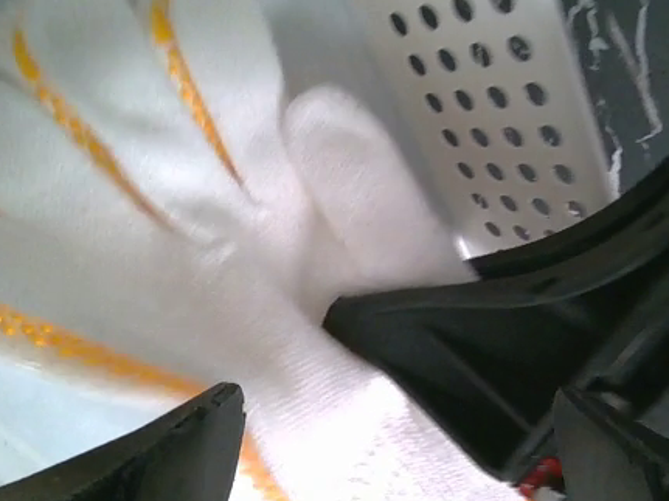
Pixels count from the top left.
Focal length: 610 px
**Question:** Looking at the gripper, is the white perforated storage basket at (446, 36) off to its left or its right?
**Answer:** Right.

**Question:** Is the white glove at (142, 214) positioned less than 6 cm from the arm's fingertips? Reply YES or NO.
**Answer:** NO.

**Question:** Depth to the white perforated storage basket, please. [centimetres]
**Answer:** 19.6 cm.

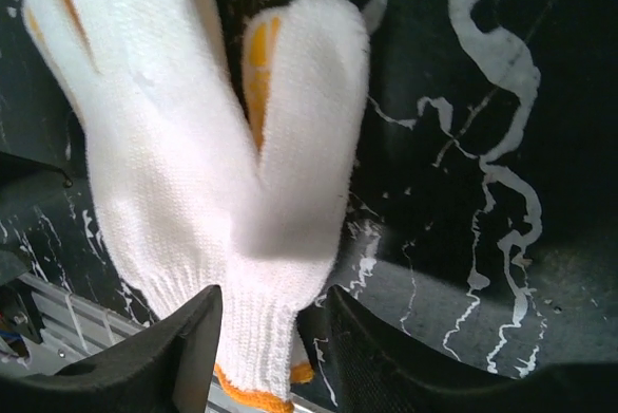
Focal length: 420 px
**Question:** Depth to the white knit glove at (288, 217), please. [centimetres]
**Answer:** 15.3 cm.

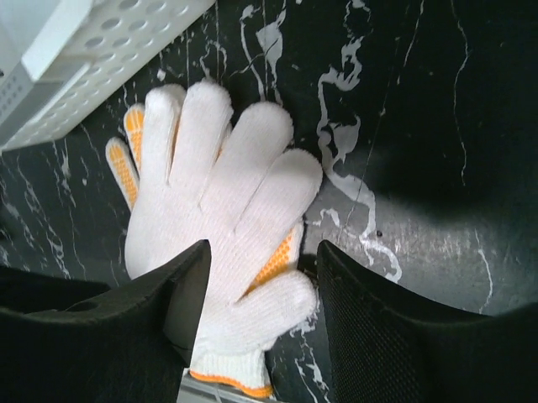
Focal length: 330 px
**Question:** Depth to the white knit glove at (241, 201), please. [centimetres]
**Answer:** 19.6 cm.

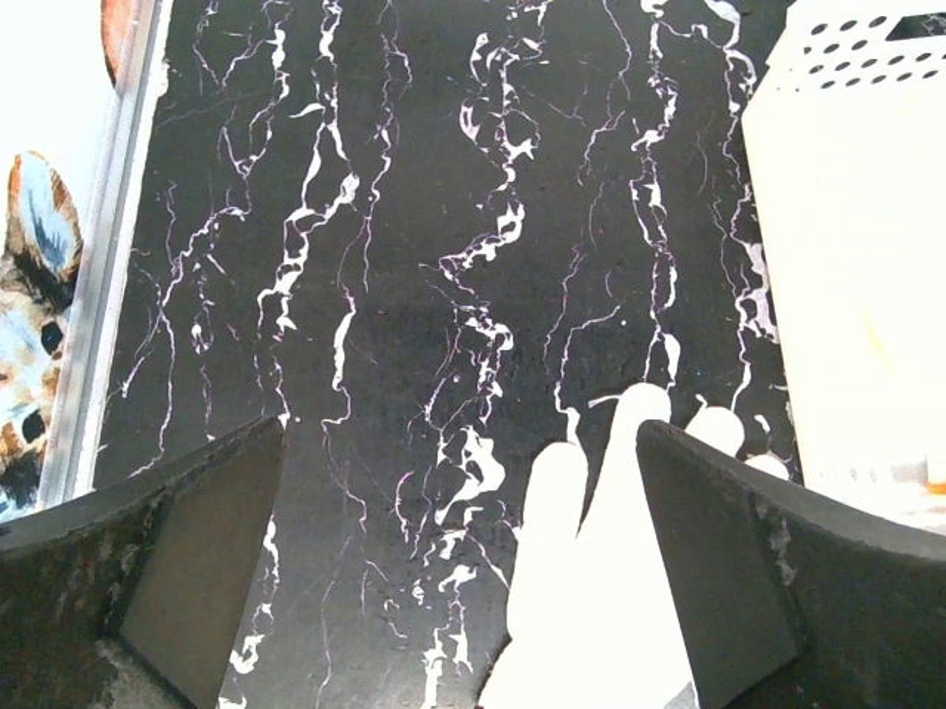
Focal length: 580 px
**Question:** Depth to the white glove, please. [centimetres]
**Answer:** 31.3 cm.

